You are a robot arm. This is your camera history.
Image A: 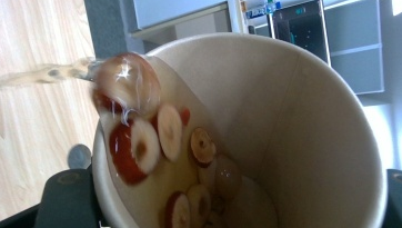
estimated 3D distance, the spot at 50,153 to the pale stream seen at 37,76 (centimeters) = 11.5
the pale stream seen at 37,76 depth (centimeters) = 34.6
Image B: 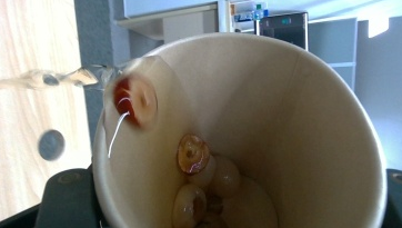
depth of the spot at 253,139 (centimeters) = 14.3
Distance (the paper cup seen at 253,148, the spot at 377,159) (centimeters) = 8.4
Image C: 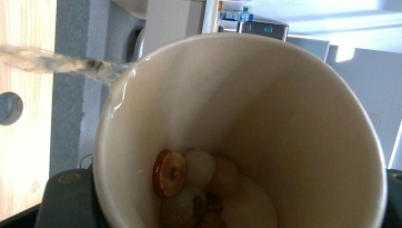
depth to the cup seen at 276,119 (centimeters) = 11.6
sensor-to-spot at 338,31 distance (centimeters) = 168.7
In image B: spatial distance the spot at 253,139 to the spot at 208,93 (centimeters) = 4.2
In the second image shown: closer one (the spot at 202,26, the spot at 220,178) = spot at 220,178
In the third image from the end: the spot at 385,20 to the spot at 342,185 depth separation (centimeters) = 200.5
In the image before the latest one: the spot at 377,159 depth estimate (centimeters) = 6.4
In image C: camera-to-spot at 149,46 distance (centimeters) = 144.7
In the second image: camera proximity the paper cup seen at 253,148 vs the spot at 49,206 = spot at 49,206
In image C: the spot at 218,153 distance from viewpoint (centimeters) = 15.3
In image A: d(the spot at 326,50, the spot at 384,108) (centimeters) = 110.9
